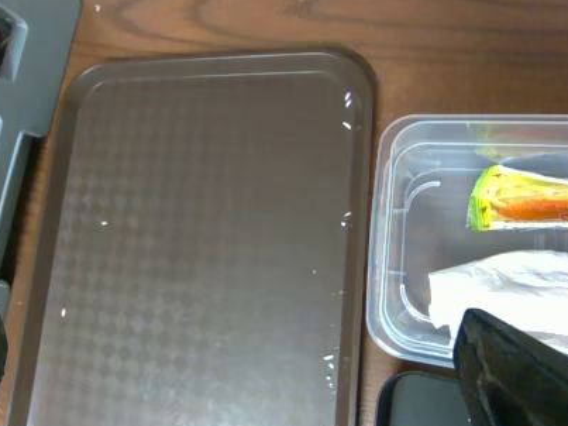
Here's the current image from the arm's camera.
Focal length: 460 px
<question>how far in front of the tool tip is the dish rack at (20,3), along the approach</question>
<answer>376 mm</answer>
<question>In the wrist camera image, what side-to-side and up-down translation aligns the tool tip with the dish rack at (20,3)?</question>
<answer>left 191 mm / up 45 mm</answer>
